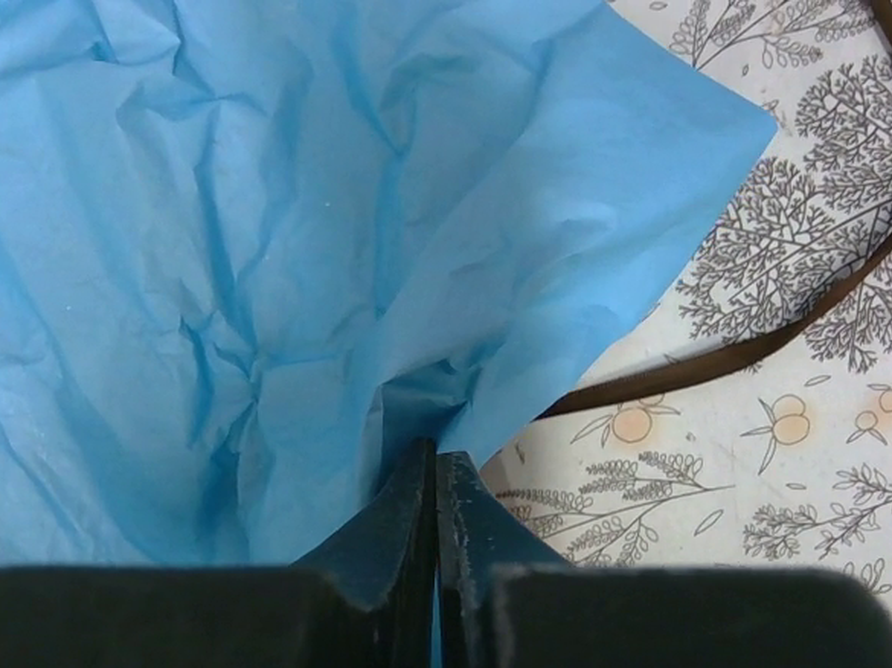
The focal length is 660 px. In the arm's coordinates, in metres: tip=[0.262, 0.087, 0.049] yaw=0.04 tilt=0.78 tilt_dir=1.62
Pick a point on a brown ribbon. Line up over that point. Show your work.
Brown ribbon: pixel (706, 366)
Where the gripper would land: (441, 422)
Gap right in the image ≈ 0.078 m
Gap up in the image ≈ 0.015 m
Image right, in the arm's axes = (cos(yaw), sin(yaw)) = (cos(0.04), sin(0.04)) = (0.999, 0.040)
Image up, in the arm's axes = (-sin(yaw), cos(yaw)) = (-0.040, 0.999)
Move = gap right · image right + gap up · image up = 0.078 · (0.999, 0.040) + 0.015 · (-0.040, 0.999) = (0.077, 0.018) m
Goal = tip + move = (0.262, 0.087) + (0.077, 0.018) = (0.339, 0.105) m
Distance to move = √(0.077² + 0.018²) = 0.079 m
Lined up to begin with (within 0.02 m)? 0.079 ≥ 0.02, so no
